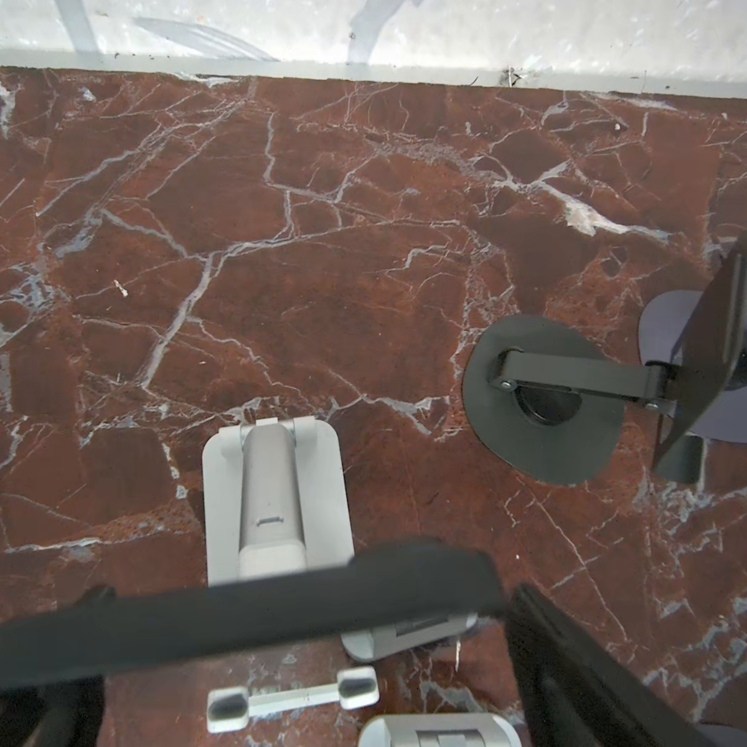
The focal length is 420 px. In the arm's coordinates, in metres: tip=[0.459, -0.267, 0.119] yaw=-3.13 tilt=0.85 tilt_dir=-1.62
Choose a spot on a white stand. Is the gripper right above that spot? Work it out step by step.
White stand: at (276, 504)
Spot straight below the gripper: (313, 607)
Gap right in the image ≈ -0.010 m
Gap up in the image ≈ 0.025 m
Image right, in the arm's axes = (cos(yaw), sin(yaw)) = (cos(-3.13), sin(-3.13)) = (-1.000, -0.012)
Image up, in the arm's axes = (-sin(yaw), cos(yaw)) = (0.012, -1.000)
Move = gap right * image right + gap up * image up = -0.010 * (-1.000, -0.012) + 0.025 * (0.012, -1.000) = (0.010, -0.025) m
Target = tip + move = (0.459, -0.267) + (0.010, -0.025) = (0.469, -0.292) m
Length of the move = sqrt(0.010^2 + (-0.025)^2) = 0.027 m
Lined up (within 0.02 m)? 0.027 >= 0.02, so no
